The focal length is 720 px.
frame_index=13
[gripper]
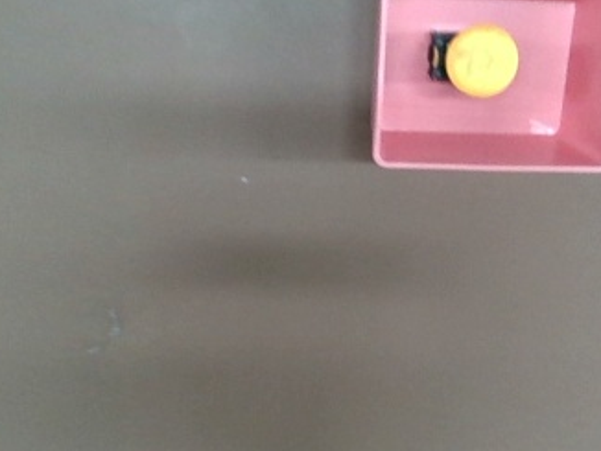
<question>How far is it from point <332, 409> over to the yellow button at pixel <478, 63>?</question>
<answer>285 mm</answer>
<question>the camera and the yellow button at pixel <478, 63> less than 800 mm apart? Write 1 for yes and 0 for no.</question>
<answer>1</answer>
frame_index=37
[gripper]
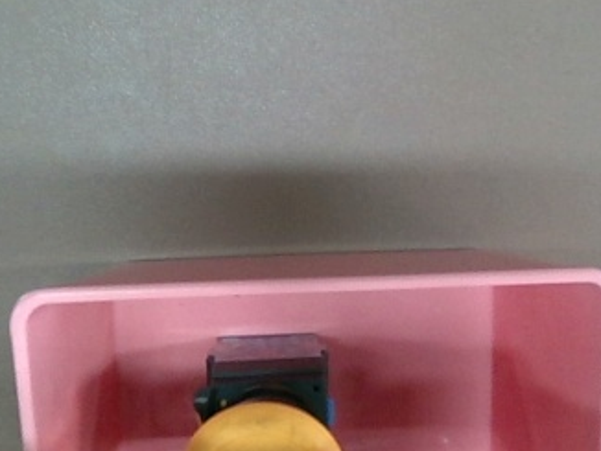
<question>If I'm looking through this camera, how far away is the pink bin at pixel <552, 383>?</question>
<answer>207 mm</answer>
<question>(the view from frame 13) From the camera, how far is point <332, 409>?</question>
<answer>540 mm</answer>
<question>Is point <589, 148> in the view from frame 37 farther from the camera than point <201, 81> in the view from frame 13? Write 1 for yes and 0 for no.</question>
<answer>0</answer>
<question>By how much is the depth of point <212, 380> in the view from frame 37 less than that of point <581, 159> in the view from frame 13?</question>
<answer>246 mm</answer>
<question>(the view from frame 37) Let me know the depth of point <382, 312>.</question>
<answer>242 mm</answer>
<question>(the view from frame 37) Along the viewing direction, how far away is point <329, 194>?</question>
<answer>237 mm</answer>
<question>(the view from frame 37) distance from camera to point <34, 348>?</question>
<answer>164 mm</answer>
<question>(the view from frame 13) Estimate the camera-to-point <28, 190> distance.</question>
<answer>481 mm</answer>
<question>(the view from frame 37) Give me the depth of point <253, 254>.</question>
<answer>238 mm</answer>
